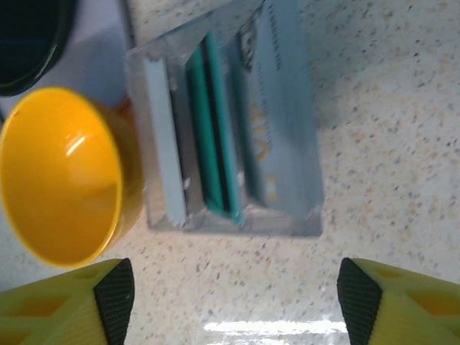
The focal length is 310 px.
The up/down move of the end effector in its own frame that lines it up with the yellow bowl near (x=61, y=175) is 3.9 cm down.
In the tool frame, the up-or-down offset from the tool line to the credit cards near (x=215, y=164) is 0.2 cm up.
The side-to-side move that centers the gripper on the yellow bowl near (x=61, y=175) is 12.8 cm left.
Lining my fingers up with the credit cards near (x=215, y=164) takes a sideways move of 1.0 cm left.
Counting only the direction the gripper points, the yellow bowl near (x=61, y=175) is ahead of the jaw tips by 12.9 cm.
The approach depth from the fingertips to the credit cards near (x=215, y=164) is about 6.9 cm.
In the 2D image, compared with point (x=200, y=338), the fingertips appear higher.
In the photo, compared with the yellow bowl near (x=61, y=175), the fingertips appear lower.
